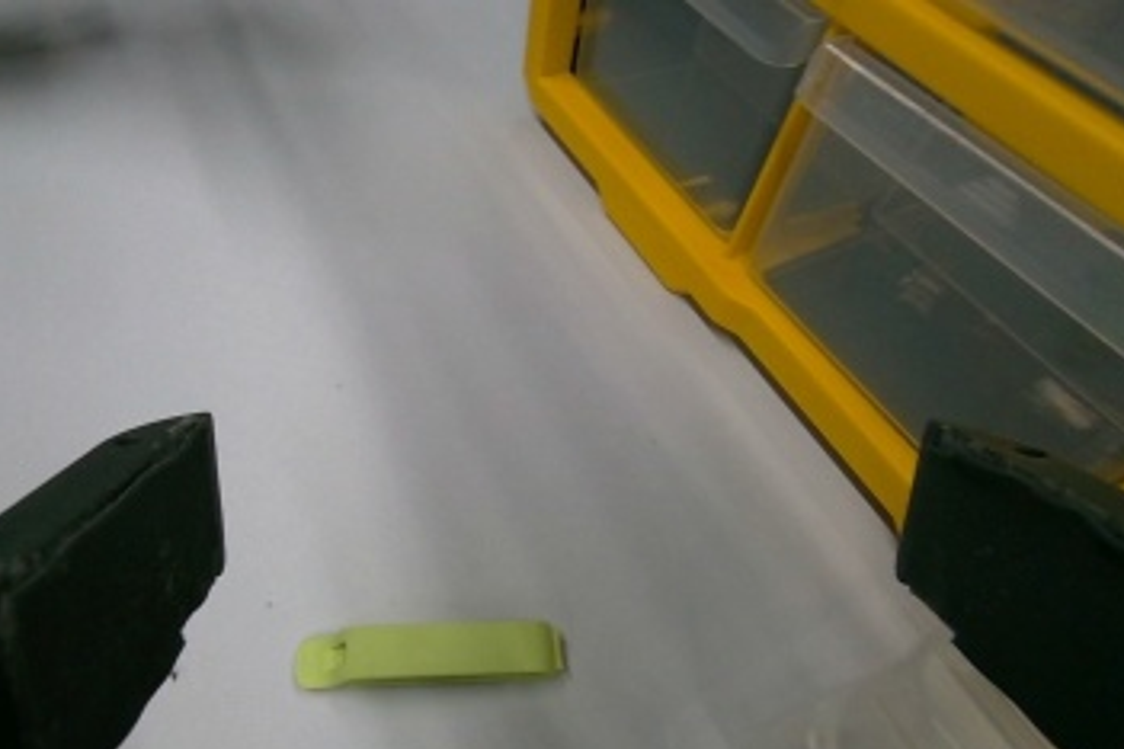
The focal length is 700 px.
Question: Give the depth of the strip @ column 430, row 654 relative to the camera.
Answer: 175 millimetres

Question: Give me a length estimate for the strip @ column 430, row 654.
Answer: 70 millimetres

